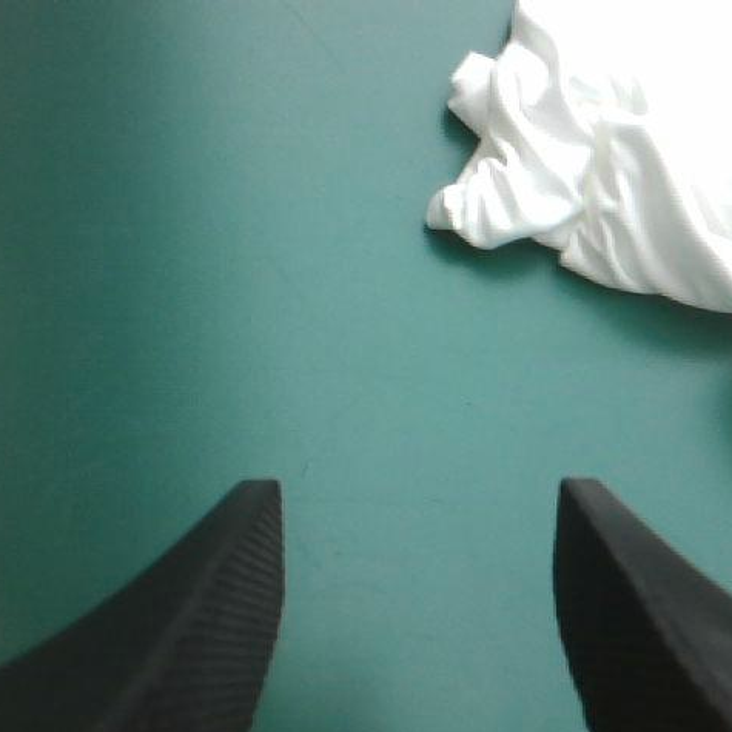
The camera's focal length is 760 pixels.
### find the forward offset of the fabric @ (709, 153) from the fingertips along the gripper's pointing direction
approximately 23.6 cm

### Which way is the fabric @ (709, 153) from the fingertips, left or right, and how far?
right 12.7 cm

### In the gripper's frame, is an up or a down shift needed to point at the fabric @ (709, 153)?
up

